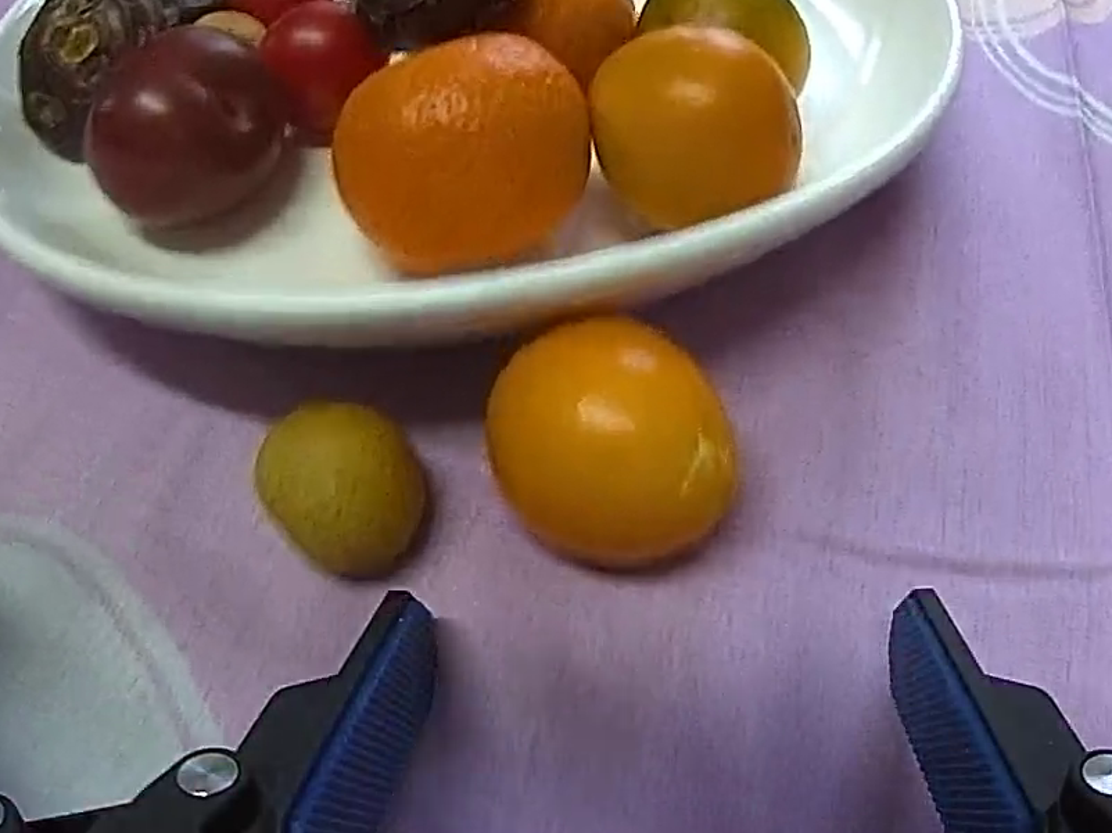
From the camera's view, to catch the orange fruit at column 610, row 440 before it topples sideways into the dark plum, put the support on its right or left side?
left
Suppose the dark plum gets flicked horizontally so it crosses the whole picture before leaving. Does it go left or right?
right
From the viewpoint of someone standing in front of the camera but facing toward the lens, on which side, right or left, does the orange fruit at column 610, row 440 sit relative to the small yellow-green fruit at column 340, row 484?
left
Suppose you stand behind the camera facing the same way. Which shoulder, right or left, is the small yellow-green fruit at column 340, row 484 farther from?
right
